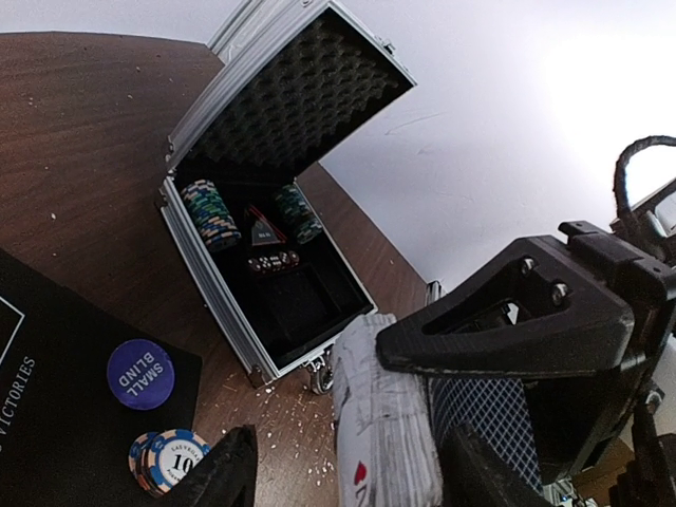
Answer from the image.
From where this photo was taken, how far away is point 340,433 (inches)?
3.8 inches
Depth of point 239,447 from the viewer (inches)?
3.3 inches
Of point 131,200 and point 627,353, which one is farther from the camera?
point 131,200
